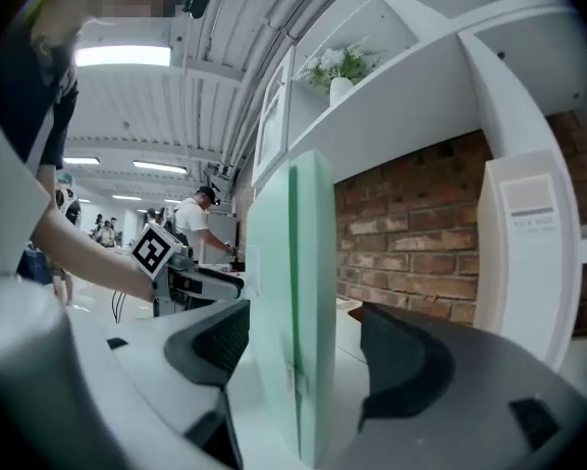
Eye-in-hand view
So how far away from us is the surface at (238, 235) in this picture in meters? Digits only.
2.62
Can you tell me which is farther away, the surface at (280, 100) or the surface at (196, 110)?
surface at (196, 110)
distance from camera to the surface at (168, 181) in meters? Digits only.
3.11
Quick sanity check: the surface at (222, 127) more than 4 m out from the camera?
no
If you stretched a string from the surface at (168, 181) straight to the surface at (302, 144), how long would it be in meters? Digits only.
4.30
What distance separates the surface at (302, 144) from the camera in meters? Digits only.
0.33
